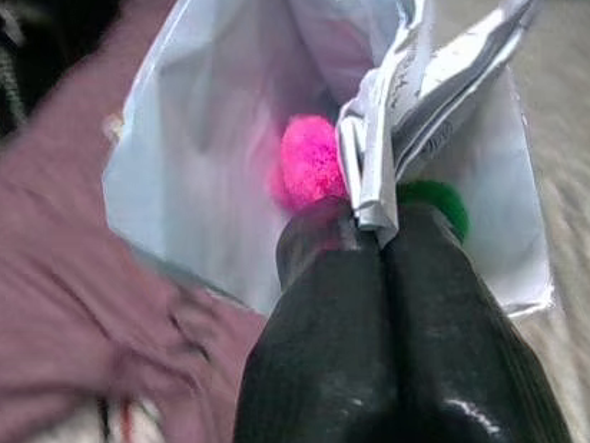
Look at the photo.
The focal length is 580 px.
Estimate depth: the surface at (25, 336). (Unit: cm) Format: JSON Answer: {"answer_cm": 43.2}
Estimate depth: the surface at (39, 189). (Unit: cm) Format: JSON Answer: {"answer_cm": 62.8}
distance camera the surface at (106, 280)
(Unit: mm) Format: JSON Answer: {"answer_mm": 501}
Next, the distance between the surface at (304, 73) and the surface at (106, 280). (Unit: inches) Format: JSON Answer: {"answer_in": 16.2}
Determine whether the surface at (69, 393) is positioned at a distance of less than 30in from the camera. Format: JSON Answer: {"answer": true}
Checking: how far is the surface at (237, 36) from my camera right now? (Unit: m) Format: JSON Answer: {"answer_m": 0.125}
